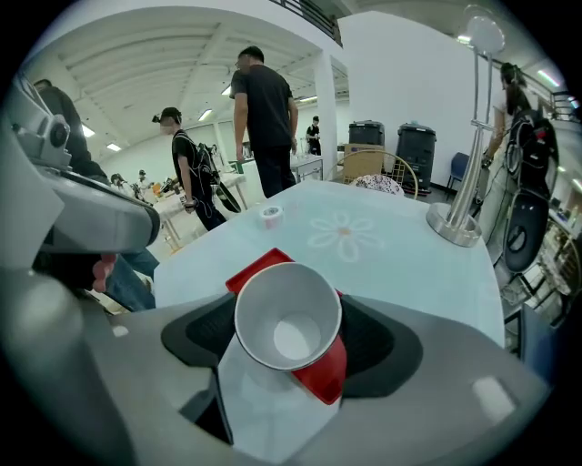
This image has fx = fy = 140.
> Which one's nearer, the surface at (x=392, y=123) or the surface at (x=283, y=141)?
surface at (x=283, y=141)
> Calculate the distance from the surface at (x=389, y=185) to the surface at (x=324, y=159). (Unit: centimeters)
187.7
> If you measured straight from the surface at (x=392, y=123) to the surface at (x=216, y=110) with a ruler, what would you get? (Unit: centimeters)
515.7
> Say how much deeper the surface at (x=389, y=185) sits than the surface at (x=288, y=211). (Unit: centimeters)
32.9
> depth check: the surface at (x=265, y=234) beyond the surface at (x=324, y=159)?
no
> For this image, determine the depth of the surface at (x=216, y=110). (Unit: centimeters)
351.8
